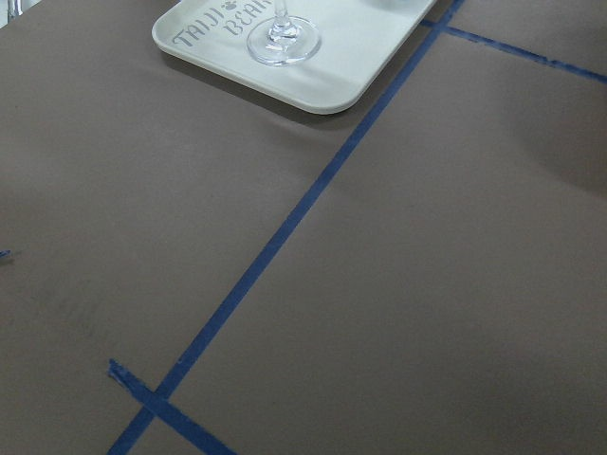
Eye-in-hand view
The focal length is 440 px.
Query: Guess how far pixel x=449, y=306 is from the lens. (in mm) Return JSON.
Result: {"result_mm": 279}
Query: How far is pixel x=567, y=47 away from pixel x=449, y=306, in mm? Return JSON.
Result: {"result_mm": 282}
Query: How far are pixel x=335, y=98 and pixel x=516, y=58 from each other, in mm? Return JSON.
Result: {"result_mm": 168}
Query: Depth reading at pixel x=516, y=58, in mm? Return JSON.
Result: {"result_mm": 391}
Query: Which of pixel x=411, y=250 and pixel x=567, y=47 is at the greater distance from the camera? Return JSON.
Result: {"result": "pixel x=567, y=47"}
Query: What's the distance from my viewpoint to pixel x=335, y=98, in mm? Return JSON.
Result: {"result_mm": 377}
